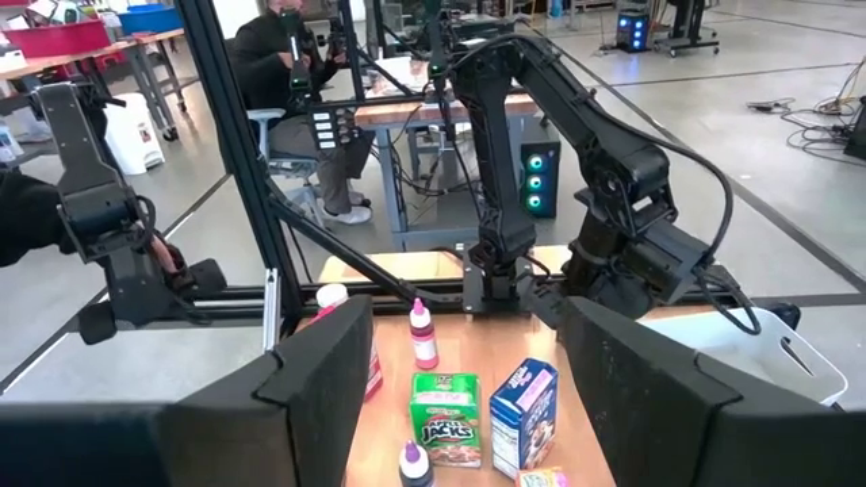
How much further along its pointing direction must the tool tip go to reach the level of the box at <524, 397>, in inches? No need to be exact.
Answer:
10 inches
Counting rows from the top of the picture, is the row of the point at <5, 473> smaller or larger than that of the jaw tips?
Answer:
larger
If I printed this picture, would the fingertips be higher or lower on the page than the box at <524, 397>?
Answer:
higher
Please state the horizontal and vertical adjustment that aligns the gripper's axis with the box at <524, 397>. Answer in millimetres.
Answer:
83 millimetres right and 247 millimetres down
